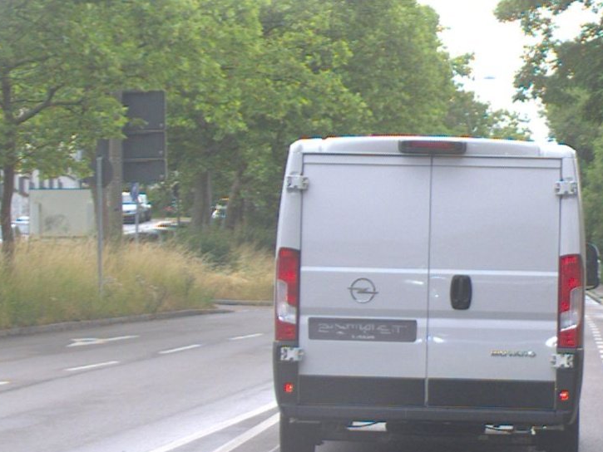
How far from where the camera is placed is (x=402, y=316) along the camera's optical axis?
1794 centimetres

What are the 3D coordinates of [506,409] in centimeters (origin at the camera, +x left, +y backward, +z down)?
(-129, -1785, 114)

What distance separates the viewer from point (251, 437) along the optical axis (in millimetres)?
21185

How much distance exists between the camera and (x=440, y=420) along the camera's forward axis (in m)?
18.0

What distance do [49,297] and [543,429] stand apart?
99.8 feet

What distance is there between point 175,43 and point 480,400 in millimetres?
33000

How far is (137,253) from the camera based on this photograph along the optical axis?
59.9 m

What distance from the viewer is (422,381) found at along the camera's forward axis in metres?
17.9

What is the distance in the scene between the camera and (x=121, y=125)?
51397mm

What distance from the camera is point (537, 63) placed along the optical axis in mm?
61710

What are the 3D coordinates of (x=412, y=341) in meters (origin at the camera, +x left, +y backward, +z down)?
(-0.71, -17.98, 0.73)

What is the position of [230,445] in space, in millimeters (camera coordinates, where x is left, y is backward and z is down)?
(505, -20222, 1553)

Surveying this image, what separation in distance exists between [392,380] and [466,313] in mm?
618

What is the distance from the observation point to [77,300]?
49752 mm

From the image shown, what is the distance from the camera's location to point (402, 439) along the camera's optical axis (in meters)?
18.8
